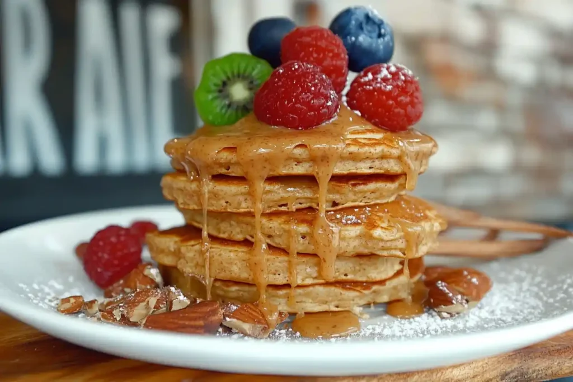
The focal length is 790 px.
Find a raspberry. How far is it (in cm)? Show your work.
Position in the image: (295, 97)
Edges: (253, 102), (336, 93)
Span in pixels = √((336 - 253)² + (102 - 93)²) = 83 px
Actual span ≈ 2.3 cm
Distance = focal length × actual span / span in pixels = 790 × 2.3 / 83 = 21.9 cm
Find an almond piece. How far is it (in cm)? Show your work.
Position in the image: (189, 319)
Edges: (142, 325), (222, 315)
Span in pixels = √((222 - 142)² + (325 - 315)²) = 81 px
Actual span ≈ 2.0 cm
Distance = focal length × actual span / span in pixels = 790 × 2.0 / 81 = 19.5 cm
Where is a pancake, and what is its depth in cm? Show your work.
Position in the image: (303, 149)
Edges: (165, 149), (435, 149)
Span in pixels = 435 - 165 = 270 px
Actual span ≈ 7.7 cm
Distance = focal length × actual span / span in pixels = 790 × 7.7 / 270 = 22.5 cm
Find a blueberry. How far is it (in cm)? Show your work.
Position in the image: (364, 37)
Edges: (344, 9), (383, 63)
Span in pixels = √((383 - 344)² + (63 - 9)²) = 67 px
Actual span ≈ 2.1 cm
Distance = focal length × actual span / span in pixels = 790 × 2.1 / 67 = 24.8 cm
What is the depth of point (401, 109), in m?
0.233
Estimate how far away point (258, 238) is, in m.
0.220
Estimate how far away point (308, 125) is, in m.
0.222
